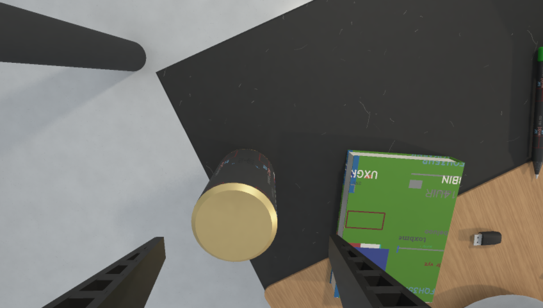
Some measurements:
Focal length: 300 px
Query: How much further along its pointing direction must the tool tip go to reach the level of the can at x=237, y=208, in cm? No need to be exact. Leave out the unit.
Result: 7
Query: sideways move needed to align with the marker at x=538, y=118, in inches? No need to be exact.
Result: right: 12
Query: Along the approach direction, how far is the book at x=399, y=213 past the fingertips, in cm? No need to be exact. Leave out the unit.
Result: 16
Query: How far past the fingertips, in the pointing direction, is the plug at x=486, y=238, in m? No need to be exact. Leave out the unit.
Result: 0.18
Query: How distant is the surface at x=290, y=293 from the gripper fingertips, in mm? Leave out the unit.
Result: 264
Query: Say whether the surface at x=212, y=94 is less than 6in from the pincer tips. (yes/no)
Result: No.
